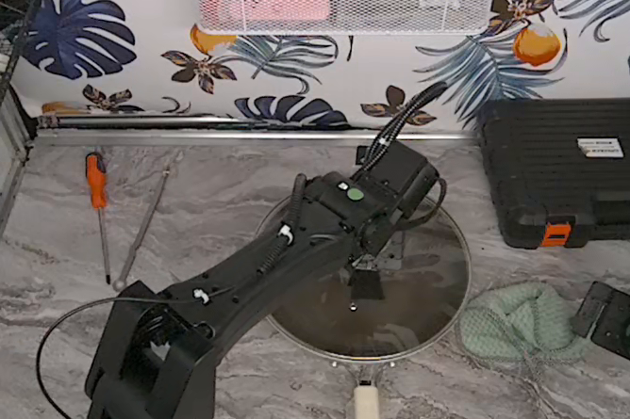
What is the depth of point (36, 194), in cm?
116.5
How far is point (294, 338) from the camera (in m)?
0.895
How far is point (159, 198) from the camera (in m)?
1.156
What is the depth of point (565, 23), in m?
1.092
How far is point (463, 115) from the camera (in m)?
1.255
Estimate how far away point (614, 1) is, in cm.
105.8
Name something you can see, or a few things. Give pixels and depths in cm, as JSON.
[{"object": "orange handled screwdriver", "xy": [95, 172], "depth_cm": 116.8}]
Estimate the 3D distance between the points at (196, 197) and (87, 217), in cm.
17.7
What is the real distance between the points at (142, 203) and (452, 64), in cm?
55.5
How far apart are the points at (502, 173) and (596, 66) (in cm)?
24.5
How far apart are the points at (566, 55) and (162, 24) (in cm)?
64.8
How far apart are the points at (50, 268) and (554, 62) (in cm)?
86.4
